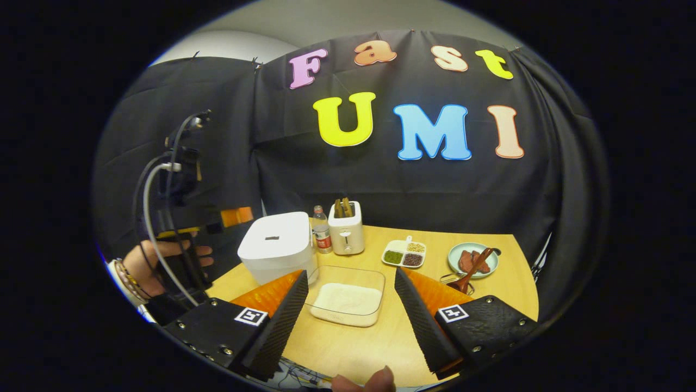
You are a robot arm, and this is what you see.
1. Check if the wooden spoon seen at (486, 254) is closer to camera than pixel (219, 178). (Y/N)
Y
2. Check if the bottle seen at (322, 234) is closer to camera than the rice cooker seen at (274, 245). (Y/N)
N
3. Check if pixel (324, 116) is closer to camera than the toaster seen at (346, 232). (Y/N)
N
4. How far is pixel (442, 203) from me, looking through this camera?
Roughly 76.6cm
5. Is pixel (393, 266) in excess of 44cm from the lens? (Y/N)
Y
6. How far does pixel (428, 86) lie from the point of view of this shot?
Roughly 59.0cm
